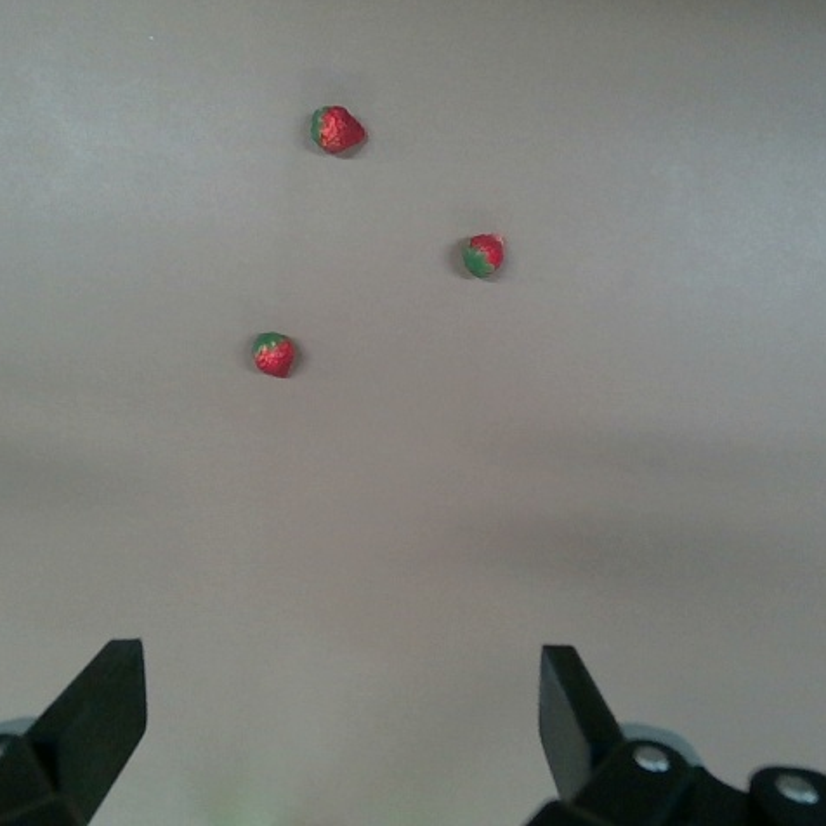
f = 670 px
Operator: side-to-side offset of the strawberry seen at (x=337, y=131) from fingertips
Robot: Left 1.1 inches
Operator: Robot, how far forward along the approach axis is the strawberry seen at (x=337, y=131) from your fingertips?
Robot: About 14.0 inches
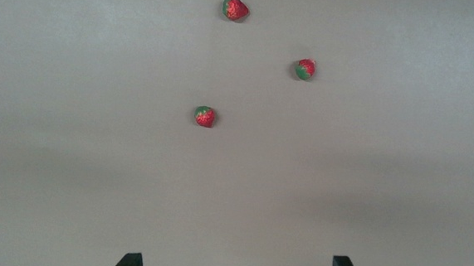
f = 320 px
Operator: side-to-side offset of the strawberry seen at (x=235, y=10) from fingertips
Robot: Left 1.0 inches
Operator: Robot, how far forward along the approach axis is the strawberry seen at (x=235, y=10) from your fingertips?
Robot: About 14.0 inches
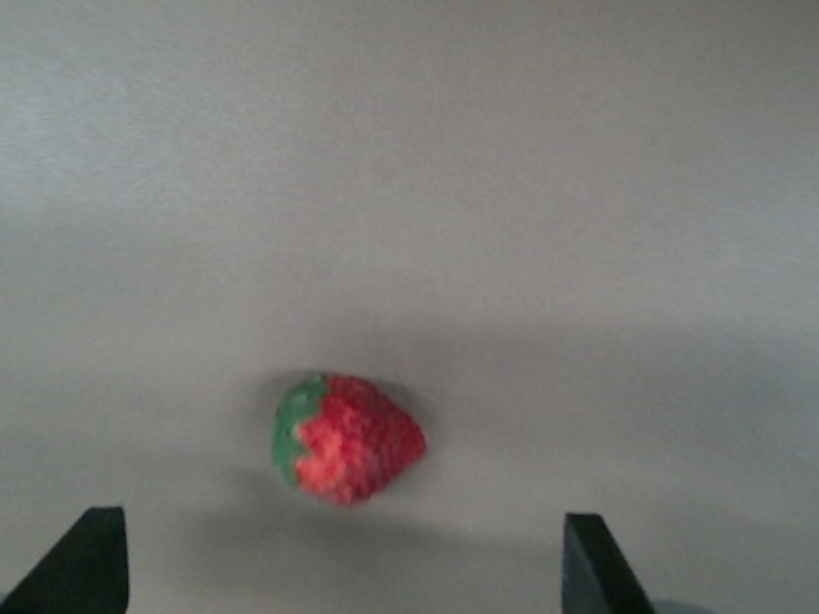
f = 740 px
Operator: Robot, how far forward along the approach axis is the strawberry seen at (x=343, y=440) from your fingertips?
Robot: About 0.8 inches
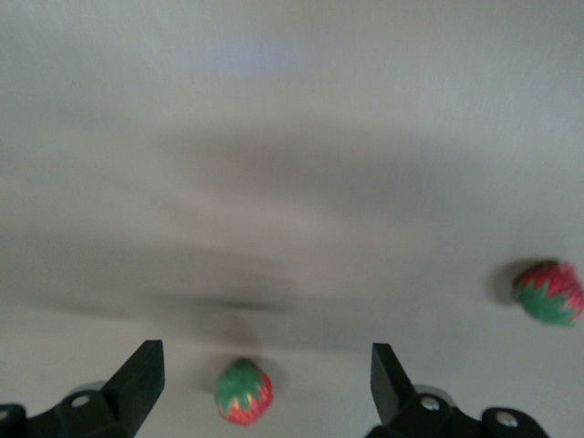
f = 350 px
Operator: Robot, how far forward along the approach axis is the strawberry seen at (x=244, y=397) from your fingertips?
Robot: About 0.8 inches
